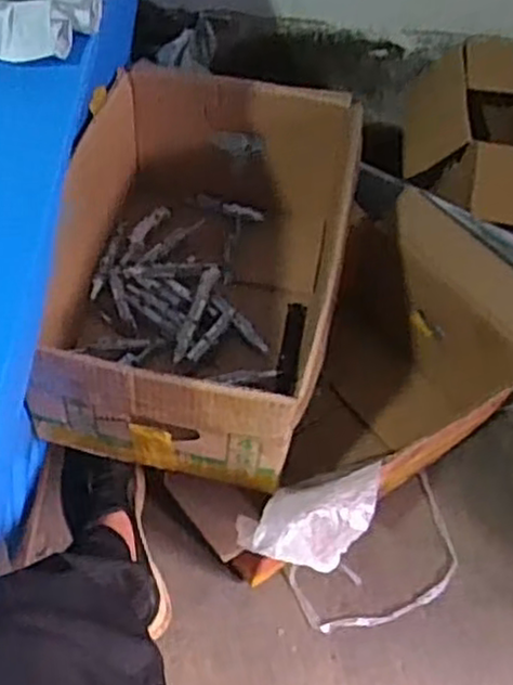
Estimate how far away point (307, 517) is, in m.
0.747
